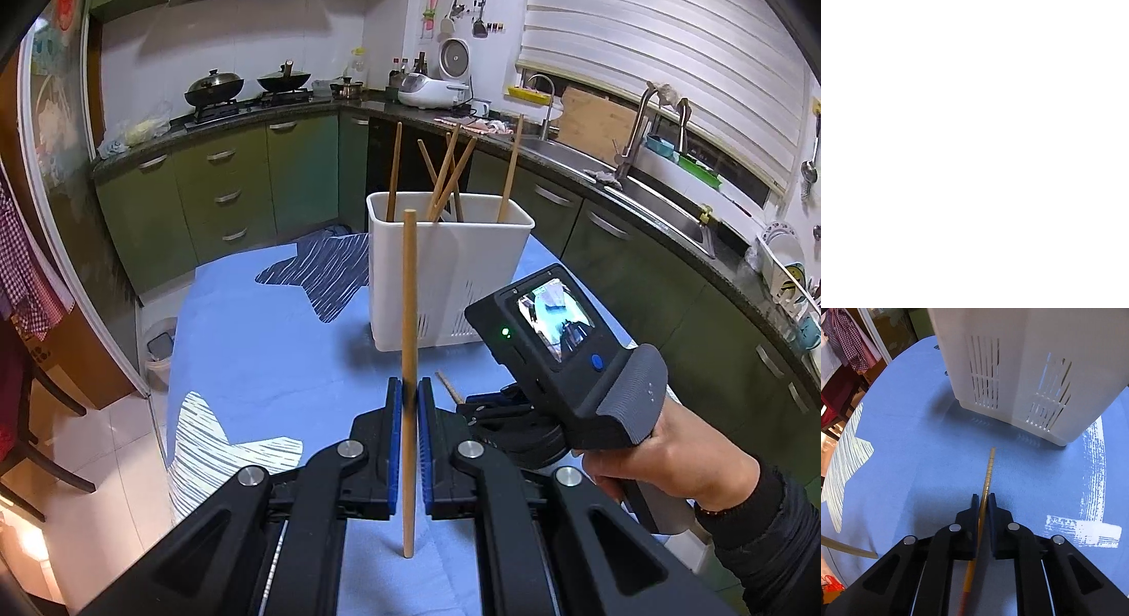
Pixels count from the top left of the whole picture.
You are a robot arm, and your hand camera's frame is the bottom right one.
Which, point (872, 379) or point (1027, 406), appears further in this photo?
point (872, 379)

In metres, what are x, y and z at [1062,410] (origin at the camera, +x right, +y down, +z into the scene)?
(0.065, -0.040, 0.091)

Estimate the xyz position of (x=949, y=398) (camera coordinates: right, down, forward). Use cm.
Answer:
(-3.3, -8.1, 17.3)

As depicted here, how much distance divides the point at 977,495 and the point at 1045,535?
0.247ft

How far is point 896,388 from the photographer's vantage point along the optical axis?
0.200 meters

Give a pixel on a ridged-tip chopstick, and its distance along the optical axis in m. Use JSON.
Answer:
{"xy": [989, 469], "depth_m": 0.137}

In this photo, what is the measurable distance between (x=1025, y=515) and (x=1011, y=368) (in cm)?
12.0

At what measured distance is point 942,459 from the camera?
0.479 ft

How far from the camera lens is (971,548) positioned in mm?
67

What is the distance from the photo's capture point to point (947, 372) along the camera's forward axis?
11.3cm

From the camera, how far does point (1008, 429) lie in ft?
0.490

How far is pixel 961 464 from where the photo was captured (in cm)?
14.2

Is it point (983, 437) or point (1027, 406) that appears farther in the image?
point (983, 437)

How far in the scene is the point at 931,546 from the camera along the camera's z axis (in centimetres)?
6.3

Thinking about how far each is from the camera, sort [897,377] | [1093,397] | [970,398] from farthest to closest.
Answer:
1. [897,377]
2. [970,398]
3. [1093,397]

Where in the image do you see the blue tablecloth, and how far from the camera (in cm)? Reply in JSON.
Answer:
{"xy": [911, 455], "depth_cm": 15.2}

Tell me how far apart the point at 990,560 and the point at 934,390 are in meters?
0.213

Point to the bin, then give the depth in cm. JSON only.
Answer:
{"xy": [1029, 367], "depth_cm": 7.3}

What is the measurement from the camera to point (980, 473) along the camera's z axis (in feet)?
0.450

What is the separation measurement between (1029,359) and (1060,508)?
0.418 feet
